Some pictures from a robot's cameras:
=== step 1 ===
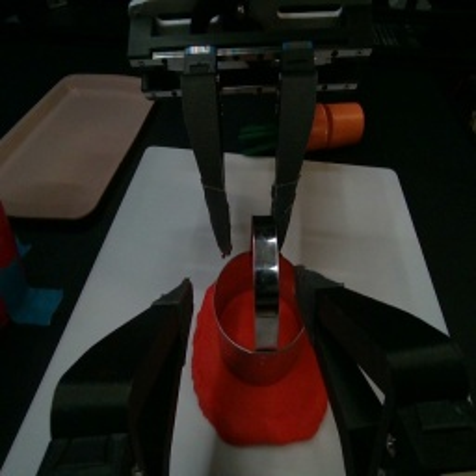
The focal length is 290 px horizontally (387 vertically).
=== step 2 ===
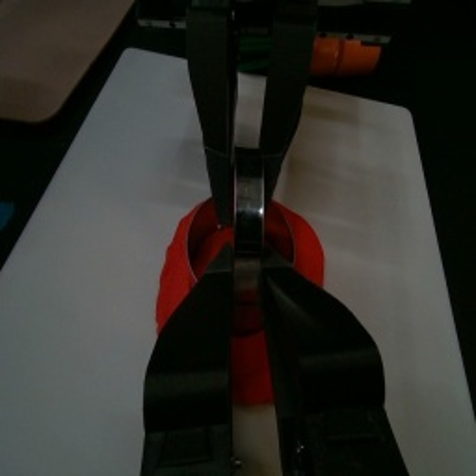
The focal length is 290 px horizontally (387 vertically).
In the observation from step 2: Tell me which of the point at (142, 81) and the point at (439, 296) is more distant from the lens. The point at (142, 81) is further.
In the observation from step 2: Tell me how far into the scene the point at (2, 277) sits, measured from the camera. Roughly 14.3 centimetres.
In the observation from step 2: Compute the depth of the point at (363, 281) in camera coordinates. About 15.5 centimetres from the camera.
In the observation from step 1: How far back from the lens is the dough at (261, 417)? Roughly 18.2 centimetres.
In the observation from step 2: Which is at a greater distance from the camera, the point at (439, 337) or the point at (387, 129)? The point at (387, 129) is further away.
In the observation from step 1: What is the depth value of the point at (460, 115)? 38.9 centimetres or so.
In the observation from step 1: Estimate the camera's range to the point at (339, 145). Its depth is about 34.4 centimetres.
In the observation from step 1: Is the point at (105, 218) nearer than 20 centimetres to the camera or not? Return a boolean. false
